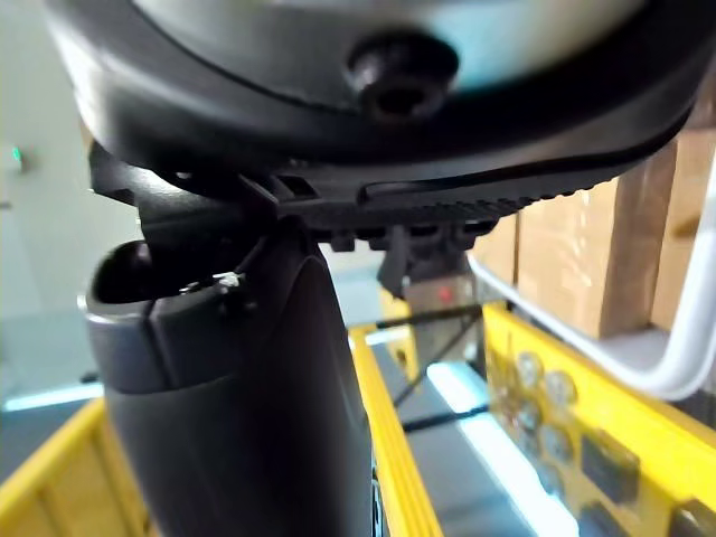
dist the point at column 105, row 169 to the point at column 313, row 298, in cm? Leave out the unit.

4.8

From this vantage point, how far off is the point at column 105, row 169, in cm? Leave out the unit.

6.6

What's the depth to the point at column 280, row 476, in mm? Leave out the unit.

61

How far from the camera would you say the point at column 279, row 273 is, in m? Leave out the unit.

0.061

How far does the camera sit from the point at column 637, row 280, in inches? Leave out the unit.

14.0

